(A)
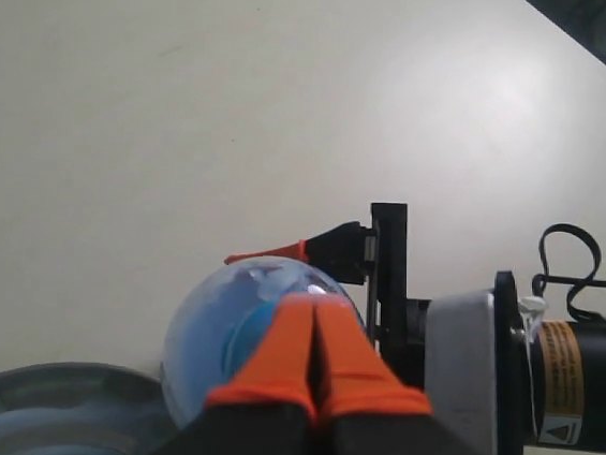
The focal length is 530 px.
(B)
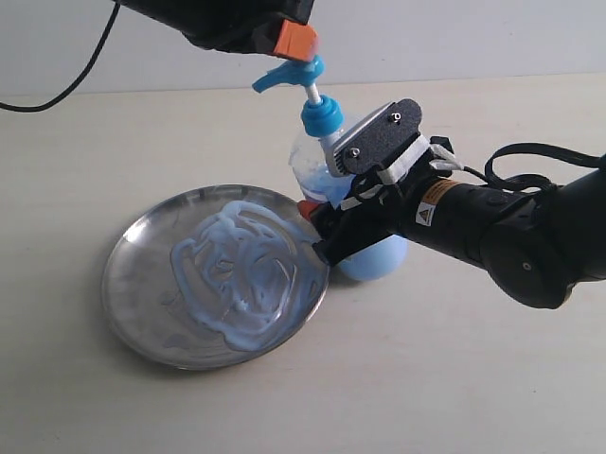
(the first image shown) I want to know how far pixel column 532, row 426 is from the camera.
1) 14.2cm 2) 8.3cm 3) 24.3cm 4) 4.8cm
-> 3
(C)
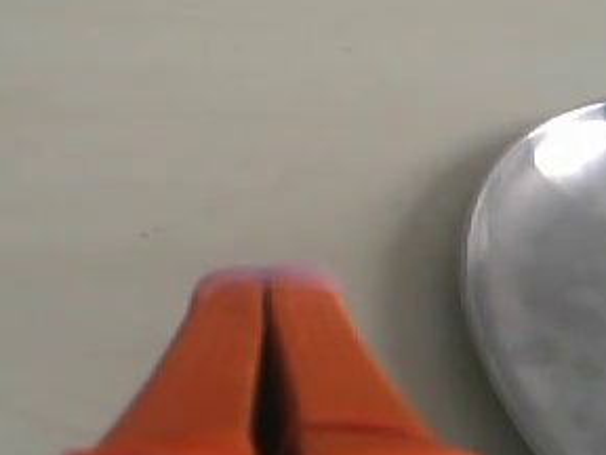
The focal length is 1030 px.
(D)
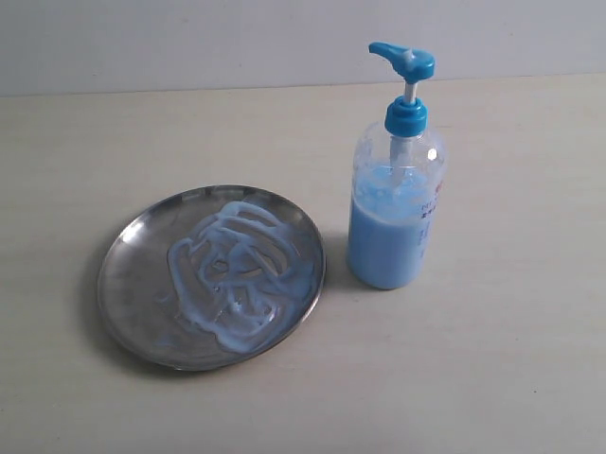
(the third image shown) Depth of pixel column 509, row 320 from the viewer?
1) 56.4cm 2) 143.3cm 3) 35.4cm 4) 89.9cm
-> 3
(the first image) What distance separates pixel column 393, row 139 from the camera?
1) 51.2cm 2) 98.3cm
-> 1
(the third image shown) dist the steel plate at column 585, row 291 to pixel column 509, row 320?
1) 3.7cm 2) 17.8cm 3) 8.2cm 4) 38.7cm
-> 1
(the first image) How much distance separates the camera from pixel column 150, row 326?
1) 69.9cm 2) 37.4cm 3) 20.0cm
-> 2
